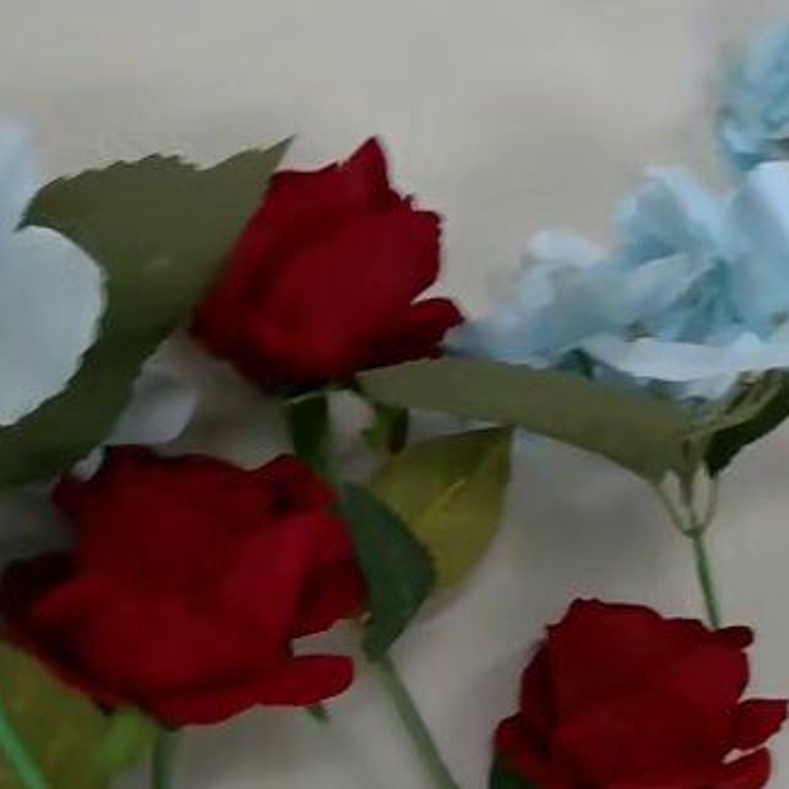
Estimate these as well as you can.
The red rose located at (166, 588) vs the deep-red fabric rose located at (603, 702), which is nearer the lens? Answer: the red rose
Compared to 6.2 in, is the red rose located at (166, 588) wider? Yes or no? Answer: No
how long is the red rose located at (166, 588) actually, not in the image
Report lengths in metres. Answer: close to 0.092 m
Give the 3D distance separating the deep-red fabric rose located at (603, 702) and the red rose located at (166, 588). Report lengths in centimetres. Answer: Around 14.2 cm.
